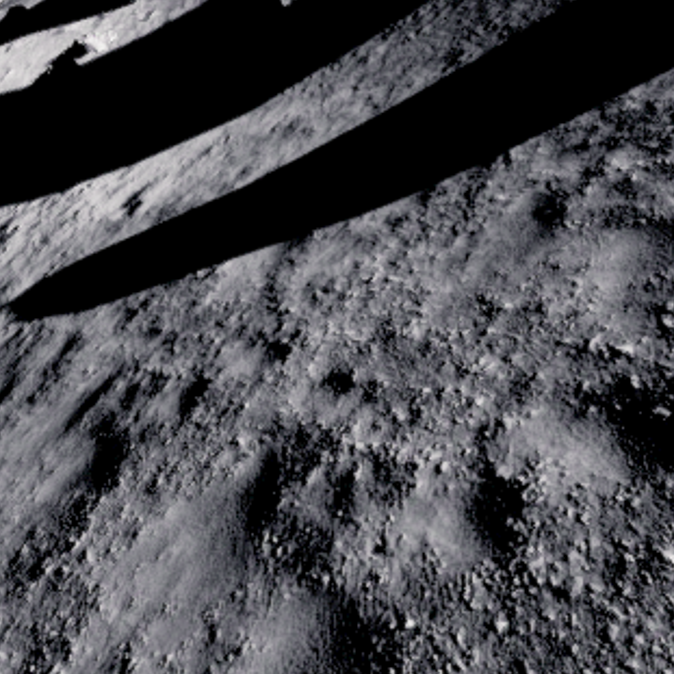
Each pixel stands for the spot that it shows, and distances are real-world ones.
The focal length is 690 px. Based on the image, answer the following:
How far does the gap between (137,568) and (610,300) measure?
4220mm

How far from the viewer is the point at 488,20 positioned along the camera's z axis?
14399mm

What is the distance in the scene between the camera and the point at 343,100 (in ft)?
50.8

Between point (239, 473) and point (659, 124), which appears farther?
point (659, 124)

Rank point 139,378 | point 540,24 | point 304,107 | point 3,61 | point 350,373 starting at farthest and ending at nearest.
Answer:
point 3,61 > point 304,107 > point 540,24 > point 139,378 > point 350,373

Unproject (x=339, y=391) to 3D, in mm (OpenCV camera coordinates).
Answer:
(4, 485, 6194)

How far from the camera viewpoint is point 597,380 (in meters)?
4.78

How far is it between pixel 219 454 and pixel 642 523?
144 inches

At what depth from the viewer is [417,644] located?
12.2ft

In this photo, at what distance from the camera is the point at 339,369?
21.4 ft

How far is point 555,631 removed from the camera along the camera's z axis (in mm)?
3435

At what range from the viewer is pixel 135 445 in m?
7.10

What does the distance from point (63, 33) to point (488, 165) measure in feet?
100

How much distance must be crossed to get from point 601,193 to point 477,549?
14.0 ft

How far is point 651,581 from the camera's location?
3.42m

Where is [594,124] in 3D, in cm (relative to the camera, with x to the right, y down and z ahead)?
(299, -249, 835)

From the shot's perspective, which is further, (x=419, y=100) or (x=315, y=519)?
(x=419, y=100)

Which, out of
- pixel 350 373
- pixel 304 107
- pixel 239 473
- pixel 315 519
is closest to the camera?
pixel 315 519

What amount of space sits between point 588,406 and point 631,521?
101 cm

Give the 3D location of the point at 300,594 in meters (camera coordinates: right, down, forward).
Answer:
(-0.24, 1.64, 4.38)

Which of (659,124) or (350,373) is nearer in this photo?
(350,373)

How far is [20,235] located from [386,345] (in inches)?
575

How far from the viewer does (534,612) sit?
11.7 ft
